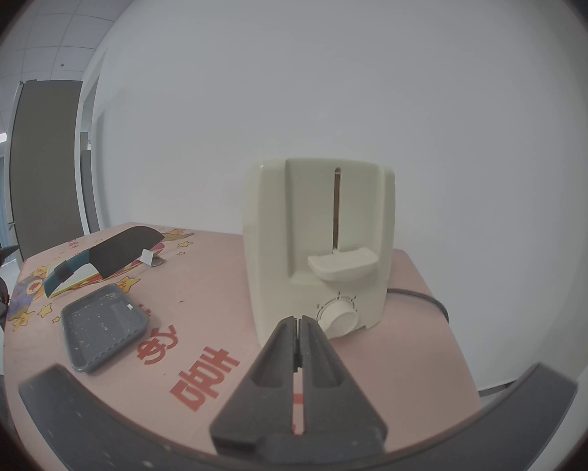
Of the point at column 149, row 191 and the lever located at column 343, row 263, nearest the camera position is the lever located at column 343, row 263.
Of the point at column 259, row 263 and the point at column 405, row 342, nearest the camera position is the point at column 259, row 263.
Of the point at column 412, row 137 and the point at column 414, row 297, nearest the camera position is the point at column 414, row 297.
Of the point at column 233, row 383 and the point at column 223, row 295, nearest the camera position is the point at column 233, row 383.
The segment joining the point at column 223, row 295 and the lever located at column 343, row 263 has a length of 7 inches.
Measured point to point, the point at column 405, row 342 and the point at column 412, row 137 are 14 inches apart.
